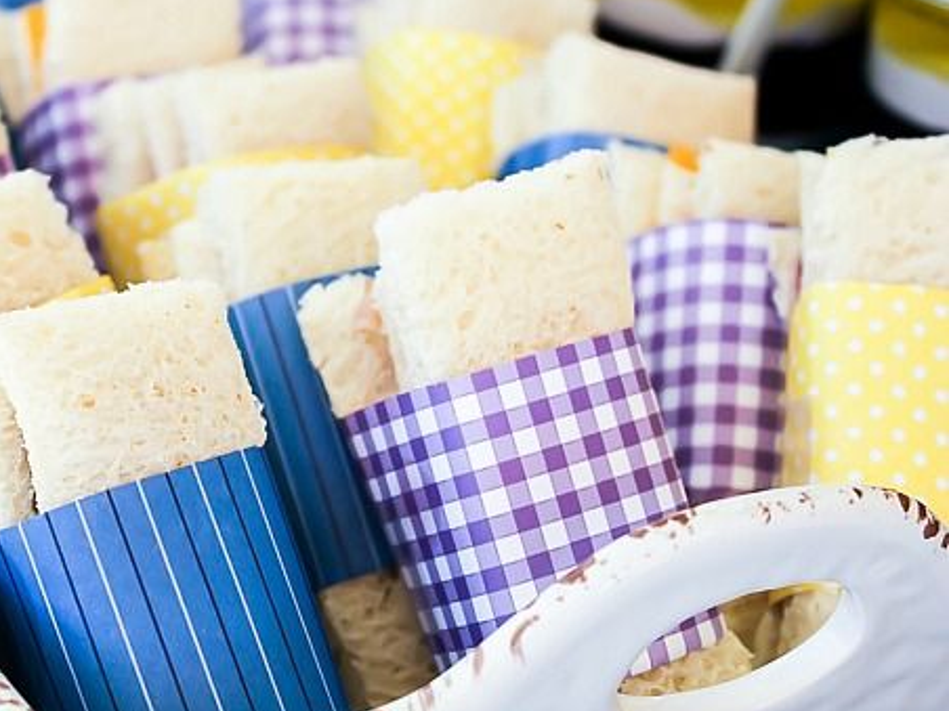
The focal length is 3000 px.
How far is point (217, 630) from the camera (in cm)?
50.5
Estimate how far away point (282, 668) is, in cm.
51.0
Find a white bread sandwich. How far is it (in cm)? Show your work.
Location: (122, 386)
Endpoints: (9, 399), (244, 374)
Span in the image = √((244 − 9)² + (399 − 374)²) = 236 px
True span ≈ 4.0 cm
Distance from the camera = focal length × true span / span in the image = 3000 × 4.0 / 236 = 50.8 cm
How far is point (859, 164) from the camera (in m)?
0.566
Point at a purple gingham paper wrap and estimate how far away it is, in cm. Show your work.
Location: (521, 483)
Endpoints: (387, 533), (664, 433)
Span in the image = √((664 − 387)² + (533 − 433)²) = 294 px
True span ≈ 5.1 cm
Distance from the camera = focal length × true span / span in the image = 3000 × 5.1 / 294 = 52.0 cm
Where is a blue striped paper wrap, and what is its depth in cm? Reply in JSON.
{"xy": [160, 615], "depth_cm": 50.2}
